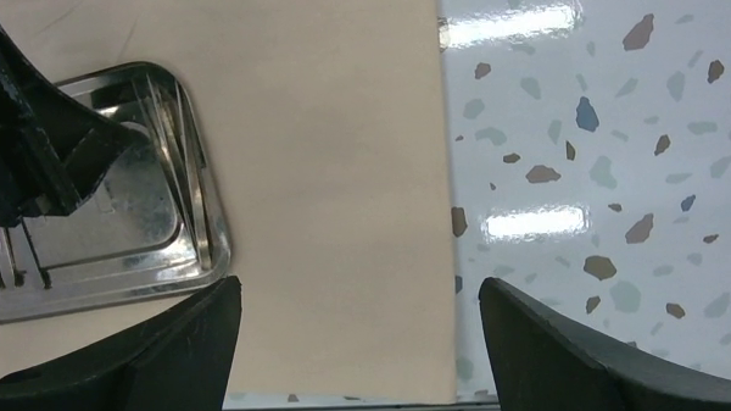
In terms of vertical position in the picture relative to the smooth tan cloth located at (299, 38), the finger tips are further down.
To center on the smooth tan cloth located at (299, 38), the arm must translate left.
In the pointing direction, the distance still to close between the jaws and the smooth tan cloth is 0.209 meters.
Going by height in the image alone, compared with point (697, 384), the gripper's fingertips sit higher.
